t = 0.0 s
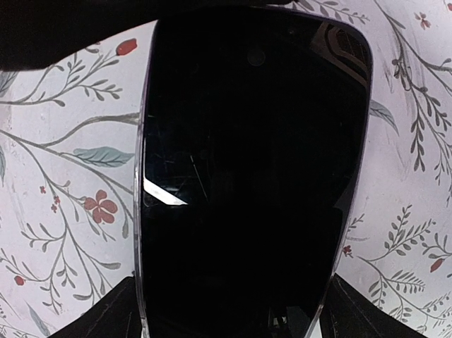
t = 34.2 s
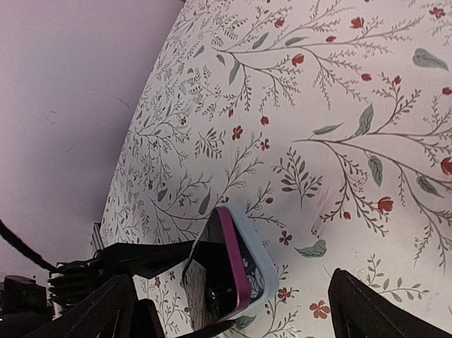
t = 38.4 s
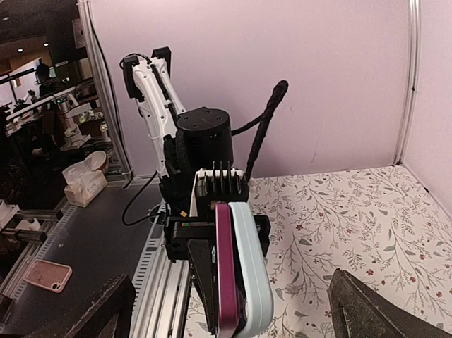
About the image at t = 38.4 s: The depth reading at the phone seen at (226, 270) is 9.9 centimetres.
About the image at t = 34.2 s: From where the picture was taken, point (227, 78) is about 30.7 centimetres away.
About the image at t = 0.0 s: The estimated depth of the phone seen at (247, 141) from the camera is 7.9 centimetres.
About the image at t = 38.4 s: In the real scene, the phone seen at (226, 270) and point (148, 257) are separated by 50.0 centimetres, point to point.
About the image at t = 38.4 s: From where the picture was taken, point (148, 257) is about 52.9 centimetres away.
